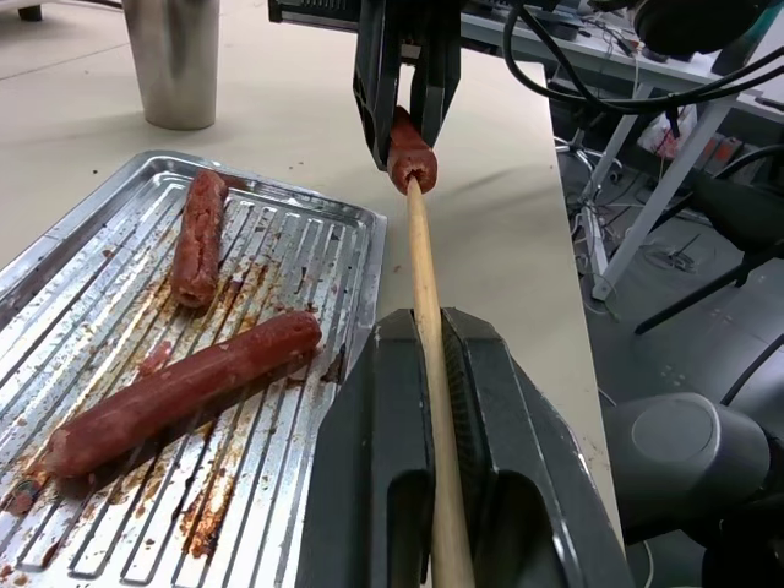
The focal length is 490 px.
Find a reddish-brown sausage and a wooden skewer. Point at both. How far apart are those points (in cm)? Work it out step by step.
Reddish-brown sausage: at (197, 256), depth ≈ 20.8 cm
Wooden skewer: at (450, 554), depth ≈ 6.3 cm
Offset in the image plane ≈ 10.5 cm
Depth offset = 20.8 - 6.3 = 14.5 cm
Total distance = √(offset in the image plane² + depth offset²) = √(10.5² + 14.5²) = 17.9 cm
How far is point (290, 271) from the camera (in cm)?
23.3
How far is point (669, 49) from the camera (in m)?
0.298
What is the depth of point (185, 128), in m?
0.339
